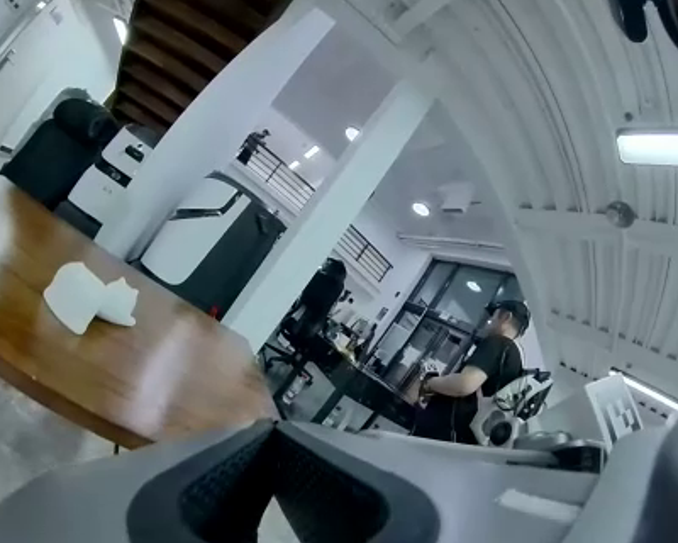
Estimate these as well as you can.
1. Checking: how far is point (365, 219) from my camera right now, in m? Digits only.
6.678
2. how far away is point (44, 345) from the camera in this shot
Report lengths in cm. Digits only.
15.5
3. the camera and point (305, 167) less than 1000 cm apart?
yep
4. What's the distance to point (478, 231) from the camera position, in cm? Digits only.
652.8
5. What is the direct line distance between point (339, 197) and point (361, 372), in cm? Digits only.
89.3
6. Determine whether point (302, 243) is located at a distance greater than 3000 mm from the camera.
nope
